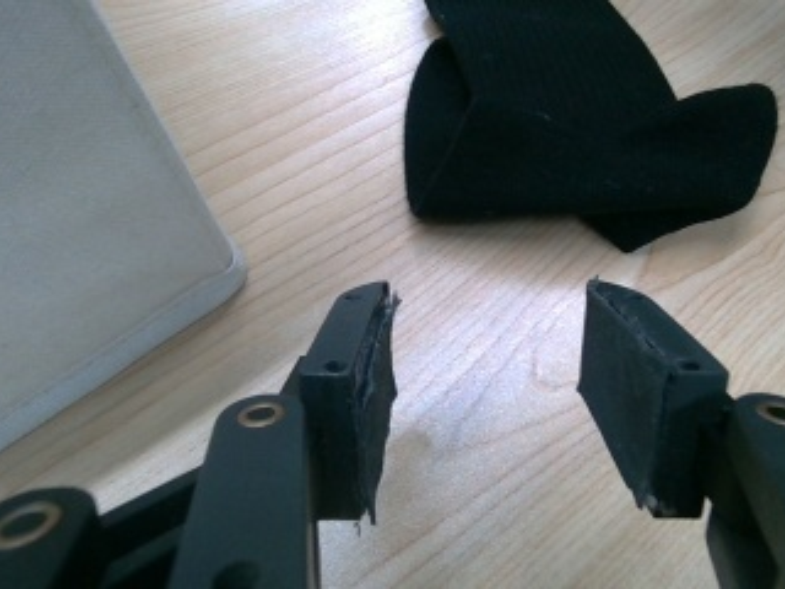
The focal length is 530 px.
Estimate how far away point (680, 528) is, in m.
0.123
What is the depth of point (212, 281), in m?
0.143
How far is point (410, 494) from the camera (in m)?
0.126
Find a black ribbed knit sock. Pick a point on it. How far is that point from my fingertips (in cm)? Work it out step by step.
Where the fingertips would meet: pixel (480, 330), depth ≈ 11.4 cm
Black ribbed knit sock: pixel (550, 128), depth ≈ 17.2 cm
Ahead = object depth − fingertip depth = 17.2 − 11.4 = 5.8 cm
Right of the fingertips ≈ 2.8 cm
Down from the fingertips ≈ -6.1 cm
Distance = √(ahead² + right² + down²) = √(5.8² + 2.8² + (-6.1)²) = 8.9 cm
